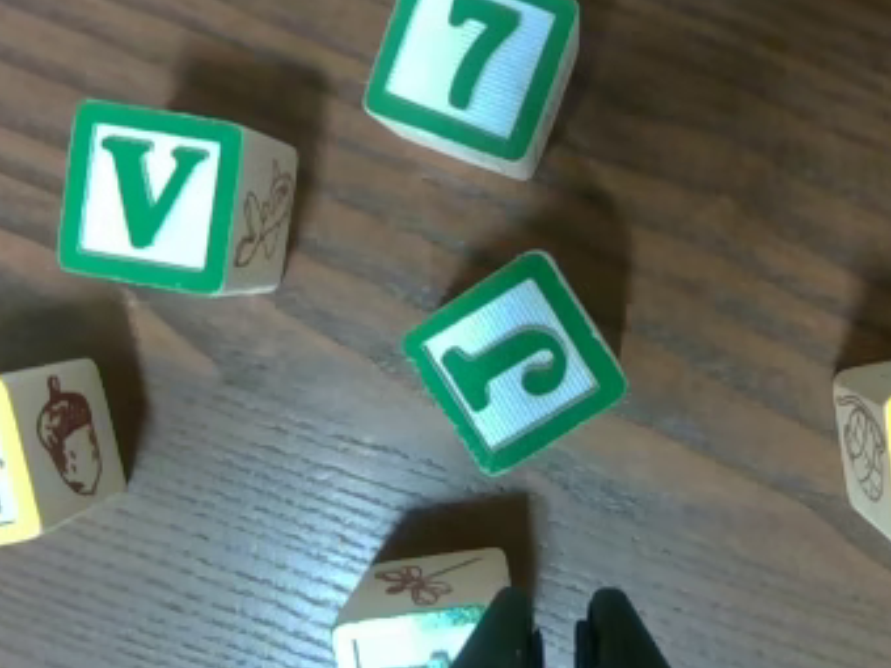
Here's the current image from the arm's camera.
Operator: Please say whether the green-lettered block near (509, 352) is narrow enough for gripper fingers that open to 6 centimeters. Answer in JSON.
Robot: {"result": true}
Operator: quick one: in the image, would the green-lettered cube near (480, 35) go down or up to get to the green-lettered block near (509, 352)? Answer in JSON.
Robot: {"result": "down"}
